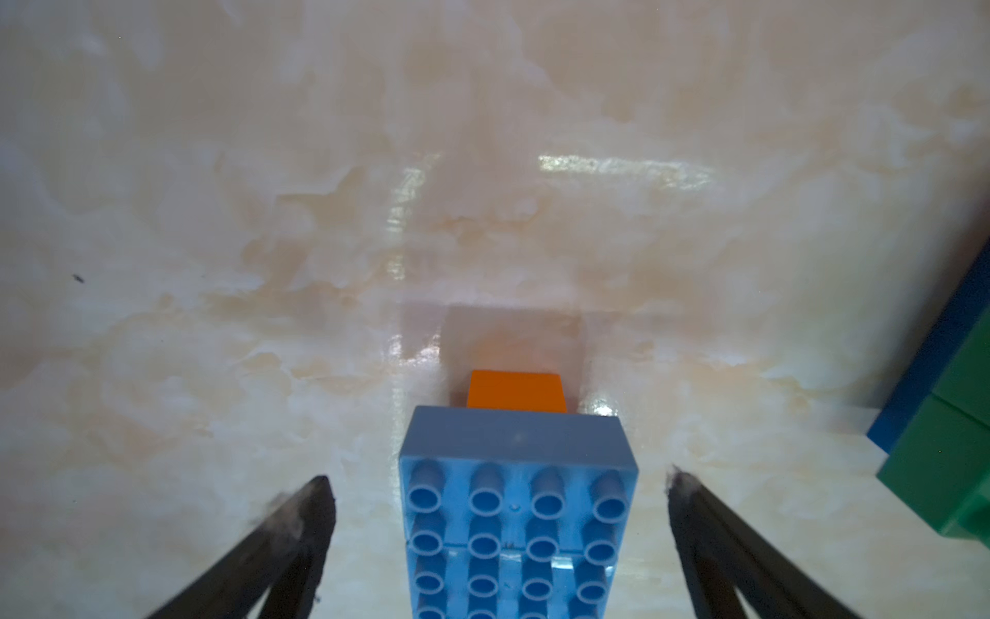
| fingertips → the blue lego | 7 millimetres |
